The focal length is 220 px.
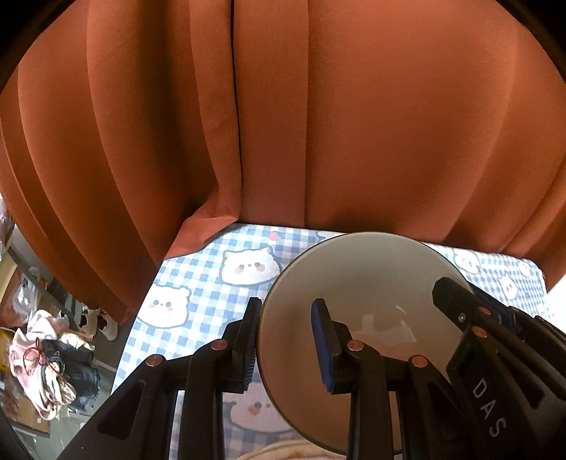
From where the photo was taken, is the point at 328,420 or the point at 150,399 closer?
the point at 150,399

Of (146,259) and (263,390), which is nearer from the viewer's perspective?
(263,390)

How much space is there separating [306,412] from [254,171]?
12.34 inches

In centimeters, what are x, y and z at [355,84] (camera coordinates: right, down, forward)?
(9.1, -21.2, 21.4)

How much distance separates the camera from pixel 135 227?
367mm

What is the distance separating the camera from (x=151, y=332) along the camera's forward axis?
273mm

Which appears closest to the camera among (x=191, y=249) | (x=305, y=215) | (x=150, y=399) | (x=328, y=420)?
(x=150, y=399)

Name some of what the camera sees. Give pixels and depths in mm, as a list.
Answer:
- orange curtain [283, 124]: 258 mm

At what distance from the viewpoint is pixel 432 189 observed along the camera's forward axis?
32.8cm

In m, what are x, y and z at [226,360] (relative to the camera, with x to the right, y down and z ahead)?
(-0.022, 0.041, 0.070)

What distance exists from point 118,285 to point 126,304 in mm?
144

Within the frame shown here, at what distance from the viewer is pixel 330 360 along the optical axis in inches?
2.71

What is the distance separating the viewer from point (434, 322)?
4.17 inches

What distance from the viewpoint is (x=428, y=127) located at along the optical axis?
0.24 metres

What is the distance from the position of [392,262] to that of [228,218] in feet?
0.94

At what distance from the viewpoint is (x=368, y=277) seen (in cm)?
12.9

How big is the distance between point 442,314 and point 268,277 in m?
0.28

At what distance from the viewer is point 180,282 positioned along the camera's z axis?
0.34m
